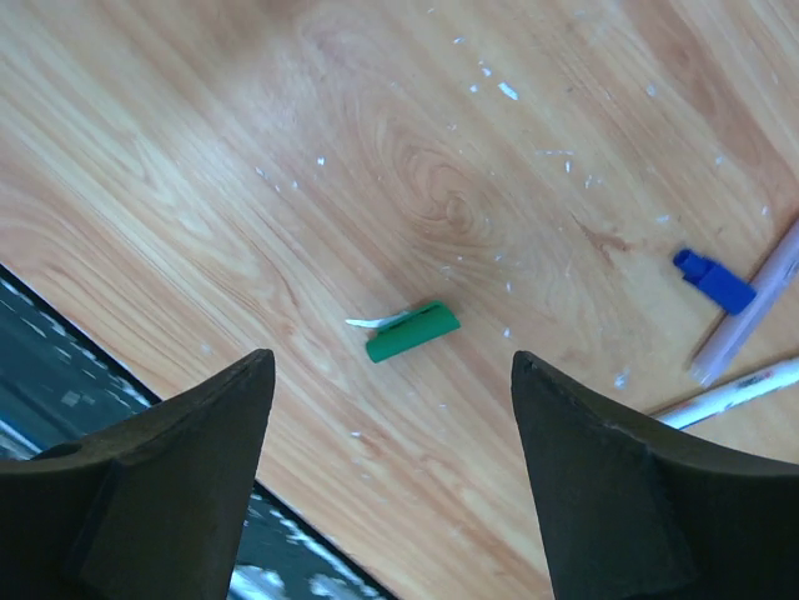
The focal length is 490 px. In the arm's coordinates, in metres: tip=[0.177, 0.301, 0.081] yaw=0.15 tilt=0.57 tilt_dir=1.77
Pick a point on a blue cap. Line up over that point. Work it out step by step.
Blue cap: at (714, 280)
Where the gripper would land: (386, 295)
Error right in the picture ≈ 0.133 m
Error up in the picture ≈ 0.012 m
Picture right, in the arm's axes = (cos(yaw), sin(yaw)) = (cos(0.15), sin(0.15)) = (0.989, 0.149)
Picture up, in the arm's axes = (-sin(yaw), cos(yaw)) = (-0.149, 0.989)
Move = error right * picture right + error up * picture up = 0.133 * (0.989, 0.149) + 0.012 * (-0.149, 0.989) = (0.130, 0.032) m
Target = tip + move = (0.177, 0.301) + (0.130, 0.032) = (0.307, 0.333) m
Length of the move = sqrt(0.130^2 + 0.032^2) = 0.134 m
Lined up already (within 0.02 m)? 0.134 >= 0.02, so no
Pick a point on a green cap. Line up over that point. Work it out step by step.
Green cap: at (412, 333)
Where the gripper would land: (386, 295)
Error right in the picture ≈ 0.012 m
Error up in the picture ≈ -0.014 m
Picture right, in the arm's axes = (cos(yaw), sin(yaw)) = (cos(0.15), sin(0.15)) = (0.989, 0.149)
Picture up, in the arm's axes = (-sin(yaw), cos(yaw)) = (-0.149, 0.989)
Move = error right * picture right + error up * picture up = 0.012 * (0.989, 0.149) + (-0.014) * (-0.149, 0.989) = (0.014, -0.012) m
Target = tip + move = (0.177, 0.301) + (0.014, -0.012) = (0.191, 0.289) m
Length of the move = sqrt(0.014^2 + (-0.012)^2) = 0.018 m
Lined up already (within 0.02 m)? 0.018 < 0.02, so yes
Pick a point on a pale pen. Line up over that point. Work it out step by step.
Pale pen: at (755, 300)
Where the gripper would land: (386, 295)
Error right in the picture ≈ 0.153 m
Error up in the picture ≈ 0.003 m
Picture right, in the arm's axes = (cos(yaw), sin(yaw)) = (cos(0.15), sin(0.15)) = (0.989, 0.149)
Picture up, in the arm's axes = (-sin(yaw), cos(yaw)) = (-0.149, 0.989)
Move = error right * picture right + error up * picture up = 0.153 * (0.989, 0.149) + 0.003 * (-0.149, 0.989) = (0.151, 0.026) m
Target = tip + move = (0.177, 0.301) + (0.151, 0.026) = (0.328, 0.327) m
Length of the move = sqrt(0.151^2 + 0.026^2) = 0.153 m
Lined up already (within 0.02 m)? 0.153 >= 0.02, so no
